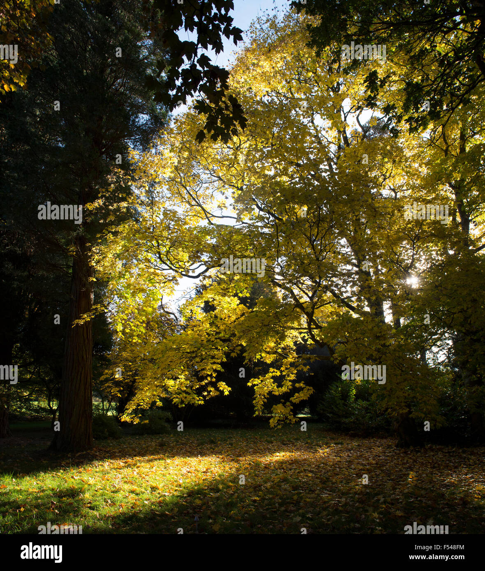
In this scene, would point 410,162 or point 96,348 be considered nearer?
point 410,162

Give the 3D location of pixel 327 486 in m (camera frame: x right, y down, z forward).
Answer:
(1.62, 3.84, 6.29)

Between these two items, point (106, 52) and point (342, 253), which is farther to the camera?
point (106, 52)

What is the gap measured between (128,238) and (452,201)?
751 cm

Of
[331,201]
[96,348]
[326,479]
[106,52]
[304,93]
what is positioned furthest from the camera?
[96,348]

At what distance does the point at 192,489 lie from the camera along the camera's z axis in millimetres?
6242

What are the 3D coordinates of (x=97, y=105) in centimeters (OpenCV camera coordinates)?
(-428, -530, 973)

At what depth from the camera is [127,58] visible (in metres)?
10.3

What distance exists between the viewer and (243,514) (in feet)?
16.0

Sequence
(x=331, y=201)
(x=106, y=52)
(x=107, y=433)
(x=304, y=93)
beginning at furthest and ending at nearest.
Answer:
(x=107, y=433)
(x=106, y=52)
(x=304, y=93)
(x=331, y=201)

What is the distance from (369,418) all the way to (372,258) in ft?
38.4

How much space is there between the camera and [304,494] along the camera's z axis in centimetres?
580

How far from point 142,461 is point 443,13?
36.5 feet

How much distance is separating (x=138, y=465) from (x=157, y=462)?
2.37ft

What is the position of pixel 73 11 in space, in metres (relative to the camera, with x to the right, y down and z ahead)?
(-4.89, -7.96, 9.57)

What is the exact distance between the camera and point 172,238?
6.99 meters

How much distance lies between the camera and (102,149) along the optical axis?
1098 cm

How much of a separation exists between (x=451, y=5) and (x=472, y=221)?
310 inches

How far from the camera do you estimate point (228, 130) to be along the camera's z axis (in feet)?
12.0

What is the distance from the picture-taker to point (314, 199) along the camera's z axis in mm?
5301

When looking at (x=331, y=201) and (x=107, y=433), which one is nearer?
(x=331, y=201)

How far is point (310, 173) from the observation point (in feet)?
20.6

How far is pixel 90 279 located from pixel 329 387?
14524 mm
